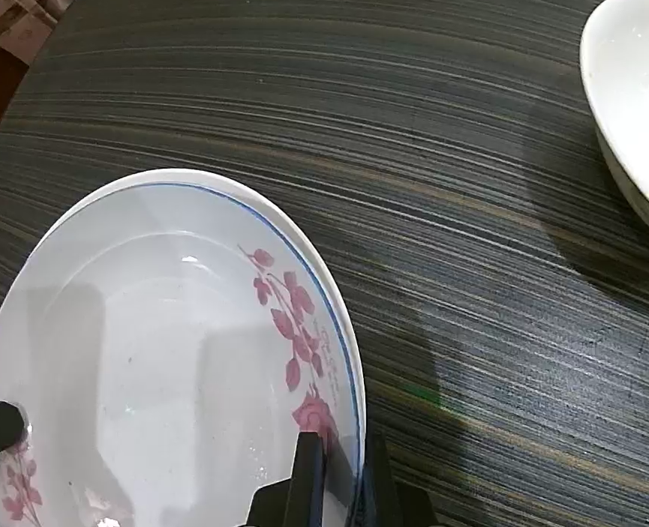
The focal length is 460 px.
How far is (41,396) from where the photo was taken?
16.9cm

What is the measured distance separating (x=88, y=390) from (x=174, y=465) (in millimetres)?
51

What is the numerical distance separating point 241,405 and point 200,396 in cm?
1.7

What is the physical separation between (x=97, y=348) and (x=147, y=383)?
0.03m

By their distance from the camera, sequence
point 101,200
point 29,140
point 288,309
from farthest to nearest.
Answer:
point 29,140 > point 101,200 > point 288,309

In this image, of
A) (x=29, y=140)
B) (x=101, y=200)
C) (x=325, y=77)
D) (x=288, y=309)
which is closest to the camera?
(x=288, y=309)

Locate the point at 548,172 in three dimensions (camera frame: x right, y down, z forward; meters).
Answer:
(0.086, -0.038, 0.163)

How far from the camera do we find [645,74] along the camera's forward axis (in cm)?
12.6

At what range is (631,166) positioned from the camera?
0.346 feet

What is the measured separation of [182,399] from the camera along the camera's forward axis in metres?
0.16

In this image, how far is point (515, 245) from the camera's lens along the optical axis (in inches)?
6.29

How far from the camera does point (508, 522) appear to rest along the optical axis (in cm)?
13.4

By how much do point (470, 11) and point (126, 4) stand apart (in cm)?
24.0

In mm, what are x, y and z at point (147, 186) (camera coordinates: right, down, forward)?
(-63, -29, 156)

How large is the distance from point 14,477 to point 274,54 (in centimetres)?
23.5

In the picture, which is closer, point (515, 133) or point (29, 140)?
point (515, 133)

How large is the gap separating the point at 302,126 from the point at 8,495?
0.21 meters

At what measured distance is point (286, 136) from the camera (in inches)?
7.92

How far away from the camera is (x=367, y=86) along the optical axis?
0.645ft

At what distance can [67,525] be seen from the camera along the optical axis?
151 mm

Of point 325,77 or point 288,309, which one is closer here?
point 288,309

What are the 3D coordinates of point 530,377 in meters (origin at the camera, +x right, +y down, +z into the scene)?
(0.072, 0.038, 0.146)

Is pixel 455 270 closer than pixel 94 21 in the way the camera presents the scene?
Yes
